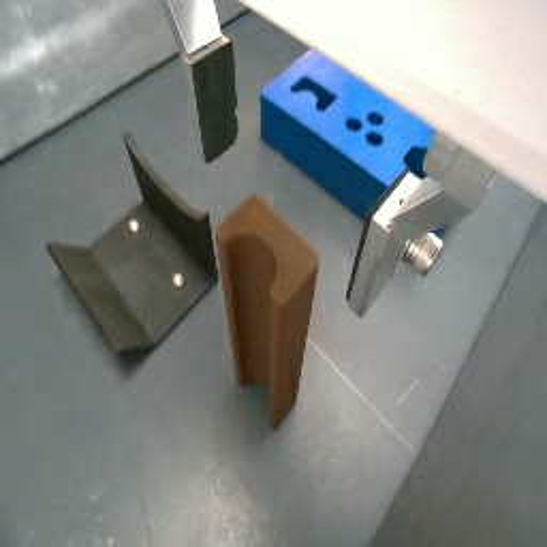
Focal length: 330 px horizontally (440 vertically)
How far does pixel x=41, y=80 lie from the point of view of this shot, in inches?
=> 16.6 inches.
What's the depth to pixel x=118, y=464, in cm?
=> 25.9 centimeters.
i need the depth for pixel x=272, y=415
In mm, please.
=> 247 millimeters.
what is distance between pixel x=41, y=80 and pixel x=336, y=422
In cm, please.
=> 46.7 centimeters.
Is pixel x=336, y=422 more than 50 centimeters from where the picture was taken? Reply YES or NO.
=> NO.
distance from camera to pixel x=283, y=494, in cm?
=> 25.0 centimeters.
